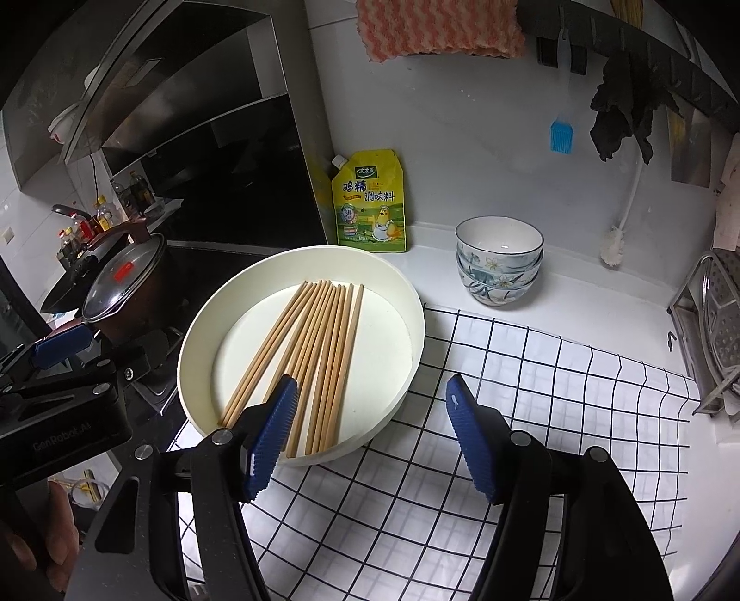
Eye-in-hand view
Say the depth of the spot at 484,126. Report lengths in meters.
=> Estimated at 0.30 m.
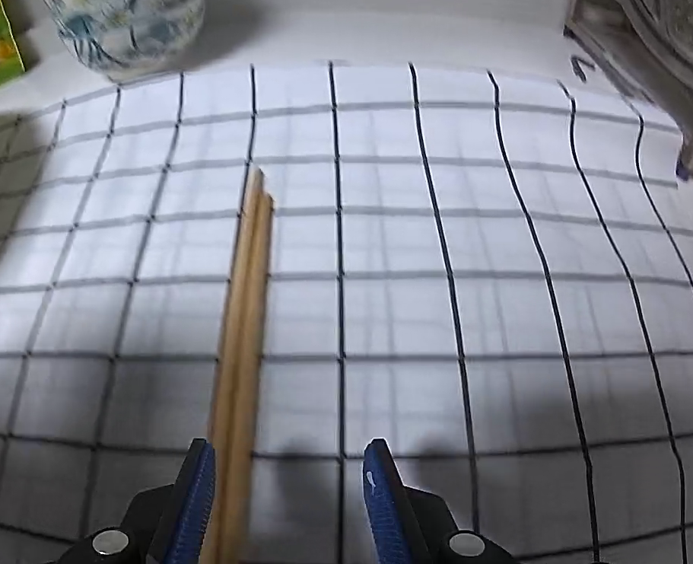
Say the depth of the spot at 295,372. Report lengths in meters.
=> Estimated at 0.17 m.
